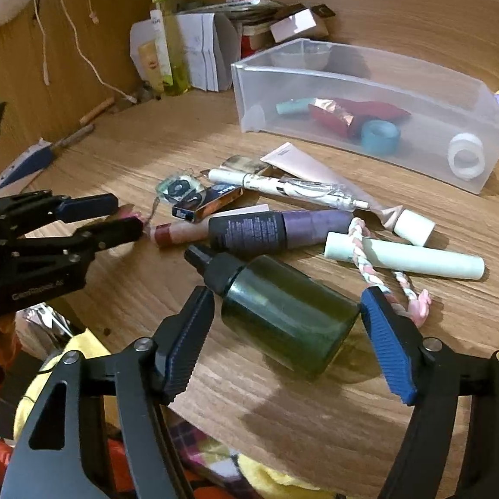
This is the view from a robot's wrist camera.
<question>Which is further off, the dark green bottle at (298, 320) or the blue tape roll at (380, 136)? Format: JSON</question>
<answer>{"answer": "blue tape roll"}</answer>
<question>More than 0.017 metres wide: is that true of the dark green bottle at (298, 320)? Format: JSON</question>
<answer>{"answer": true}</answer>
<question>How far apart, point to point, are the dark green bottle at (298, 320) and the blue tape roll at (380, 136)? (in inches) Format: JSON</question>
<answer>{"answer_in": 7}</answer>
